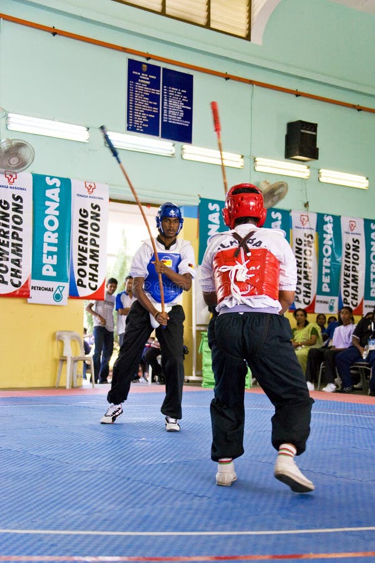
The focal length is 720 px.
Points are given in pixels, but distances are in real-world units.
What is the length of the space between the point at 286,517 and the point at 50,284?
853cm

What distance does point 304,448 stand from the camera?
3652 millimetres

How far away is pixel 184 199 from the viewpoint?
12656mm

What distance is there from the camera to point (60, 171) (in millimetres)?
11398

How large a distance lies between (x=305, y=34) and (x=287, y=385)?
11878 mm

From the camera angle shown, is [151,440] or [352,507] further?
[151,440]

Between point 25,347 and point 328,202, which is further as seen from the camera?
point 328,202

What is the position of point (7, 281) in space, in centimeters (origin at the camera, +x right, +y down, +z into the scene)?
(-269, 0, 1073)

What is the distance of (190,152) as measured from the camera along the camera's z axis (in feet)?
41.7

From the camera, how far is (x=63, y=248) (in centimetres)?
1124

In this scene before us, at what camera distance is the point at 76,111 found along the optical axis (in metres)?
11.5

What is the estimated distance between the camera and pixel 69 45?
11.5 m

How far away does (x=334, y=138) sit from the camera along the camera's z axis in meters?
14.6

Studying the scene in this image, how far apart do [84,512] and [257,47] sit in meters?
11.8

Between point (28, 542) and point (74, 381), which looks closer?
point (28, 542)

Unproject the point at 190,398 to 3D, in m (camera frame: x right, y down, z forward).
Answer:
(0.04, 1.48, 9.05)

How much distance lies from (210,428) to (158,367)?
677 centimetres

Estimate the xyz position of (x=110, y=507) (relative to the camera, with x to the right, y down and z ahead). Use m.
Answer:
(-0.35, 1.01, 3.21)

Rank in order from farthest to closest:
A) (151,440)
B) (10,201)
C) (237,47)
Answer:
(237,47), (10,201), (151,440)

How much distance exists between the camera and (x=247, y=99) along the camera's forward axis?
13.4 meters

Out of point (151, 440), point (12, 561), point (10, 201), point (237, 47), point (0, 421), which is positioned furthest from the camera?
point (237, 47)

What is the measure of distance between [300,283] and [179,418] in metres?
8.26

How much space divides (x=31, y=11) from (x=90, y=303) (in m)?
4.84
